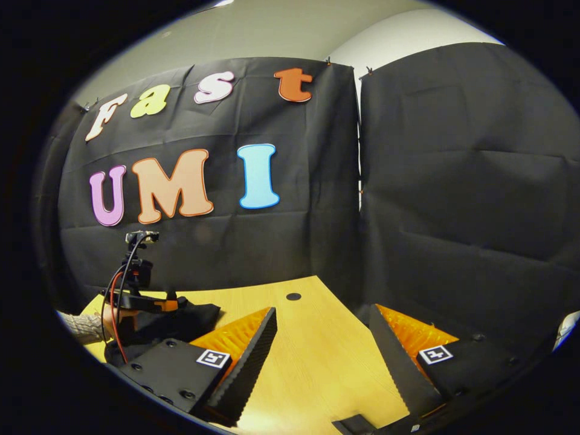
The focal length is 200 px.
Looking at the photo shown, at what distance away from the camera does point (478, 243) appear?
0.432m

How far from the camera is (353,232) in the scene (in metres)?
0.956

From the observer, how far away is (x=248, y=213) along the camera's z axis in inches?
31.03

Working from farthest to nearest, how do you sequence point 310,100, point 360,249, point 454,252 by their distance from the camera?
point 360,249
point 310,100
point 454,252

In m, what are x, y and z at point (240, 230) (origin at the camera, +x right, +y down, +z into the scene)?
(-0.200, 0.054, 0.780)

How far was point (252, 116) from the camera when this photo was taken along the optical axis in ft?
2.533

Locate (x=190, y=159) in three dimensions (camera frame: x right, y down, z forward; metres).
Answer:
(-0.409, -0.272, 0.713)

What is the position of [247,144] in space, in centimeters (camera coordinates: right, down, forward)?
(-18.5, -35.2, 78.0)

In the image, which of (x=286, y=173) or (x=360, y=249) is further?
(x=360, y=249)

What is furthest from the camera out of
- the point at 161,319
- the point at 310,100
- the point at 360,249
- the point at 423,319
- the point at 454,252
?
the point at 360,249

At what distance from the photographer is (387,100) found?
74.1 centimetres

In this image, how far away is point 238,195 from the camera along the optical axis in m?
0.778

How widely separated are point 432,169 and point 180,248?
3.453 ft

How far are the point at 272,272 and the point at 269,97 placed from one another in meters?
0.903

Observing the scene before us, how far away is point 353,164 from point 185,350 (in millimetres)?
1001

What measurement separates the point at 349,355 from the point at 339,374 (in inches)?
2.59

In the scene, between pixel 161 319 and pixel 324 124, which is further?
pixel 324 124

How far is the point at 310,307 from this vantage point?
0.552 metres

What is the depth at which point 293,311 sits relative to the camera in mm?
535

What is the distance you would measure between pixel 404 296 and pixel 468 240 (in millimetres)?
431

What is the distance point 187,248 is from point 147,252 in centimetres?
20.5

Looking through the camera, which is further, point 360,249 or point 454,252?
point 360,249

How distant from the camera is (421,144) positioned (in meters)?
0.627
